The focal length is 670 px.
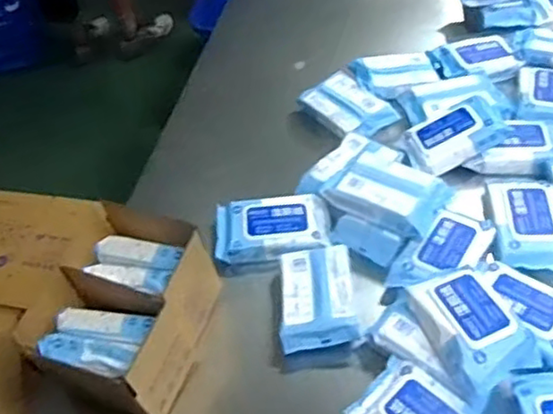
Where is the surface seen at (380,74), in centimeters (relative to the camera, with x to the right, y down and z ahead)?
(19.9, -25.2, 125.6)

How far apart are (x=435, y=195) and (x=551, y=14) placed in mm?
666

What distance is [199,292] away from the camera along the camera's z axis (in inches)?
36.66

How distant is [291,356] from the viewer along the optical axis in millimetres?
910

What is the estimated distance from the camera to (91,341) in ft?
2.708

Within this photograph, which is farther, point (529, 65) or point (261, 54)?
point (261, 54)

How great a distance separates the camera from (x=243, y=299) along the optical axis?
1.005 m

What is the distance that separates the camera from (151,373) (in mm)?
808

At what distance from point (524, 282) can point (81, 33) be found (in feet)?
7.555

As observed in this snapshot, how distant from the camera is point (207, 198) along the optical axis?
3.679ft

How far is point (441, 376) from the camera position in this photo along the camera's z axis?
2.756 feet

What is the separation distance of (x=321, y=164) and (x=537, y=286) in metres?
0.389

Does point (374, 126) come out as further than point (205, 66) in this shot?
No

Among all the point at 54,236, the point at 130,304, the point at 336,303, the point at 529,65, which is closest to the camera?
the point at 130,304

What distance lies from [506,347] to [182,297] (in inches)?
16.10

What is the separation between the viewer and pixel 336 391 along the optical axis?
88.9cm

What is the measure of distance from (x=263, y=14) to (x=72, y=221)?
0.734 metres

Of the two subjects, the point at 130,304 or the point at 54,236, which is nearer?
the point at 130,304

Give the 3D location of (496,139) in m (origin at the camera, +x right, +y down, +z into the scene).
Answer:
(0.363, -0.111, 1.087)

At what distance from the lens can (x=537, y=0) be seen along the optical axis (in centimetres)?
142.0

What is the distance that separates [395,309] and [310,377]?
0.147 meters

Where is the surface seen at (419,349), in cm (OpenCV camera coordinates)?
(18.6, 18.4, 86.4)

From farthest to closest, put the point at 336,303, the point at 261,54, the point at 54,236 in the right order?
the point at 261,54 → the point at 54,236 → the point at 336,303
